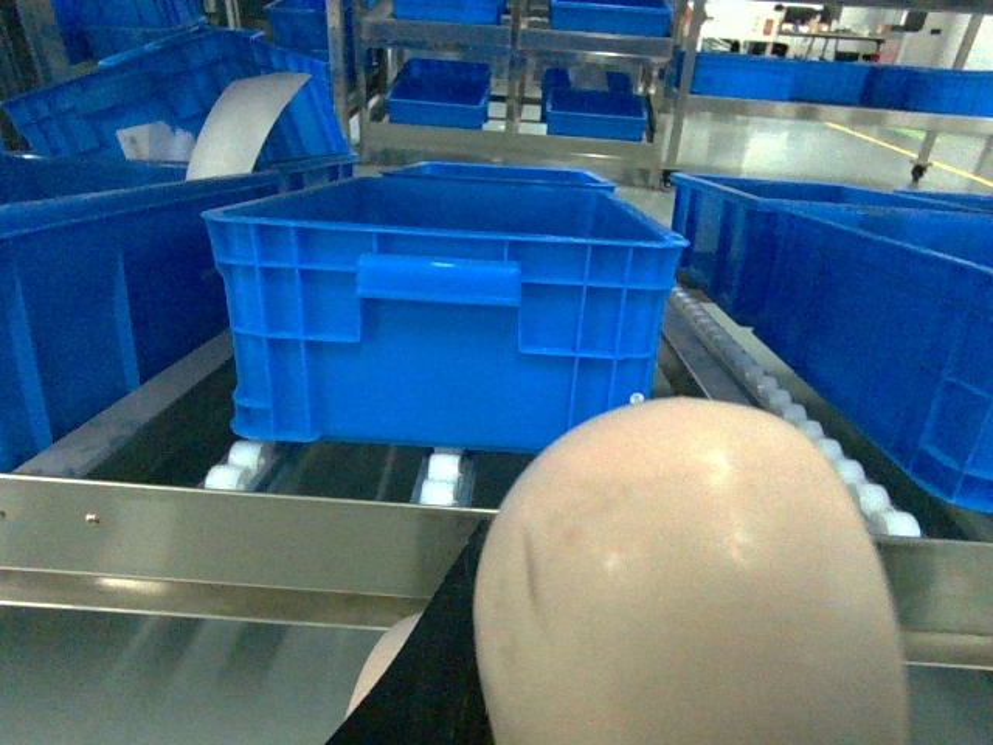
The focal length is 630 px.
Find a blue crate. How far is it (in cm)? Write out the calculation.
Pixel: (411, 311)
Endpoints: (229, 303), (658, 323)
Apparent size = √((658 - 229)² + (323 - 303)²) = 429 px
True size ≈ 29.2 cm
Distance = focal length × true size / apparent size = 630 × 29.2 / 429 = 42.9 cm
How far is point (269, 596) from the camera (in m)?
0.403
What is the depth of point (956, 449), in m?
0.437
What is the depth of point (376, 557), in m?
0.380
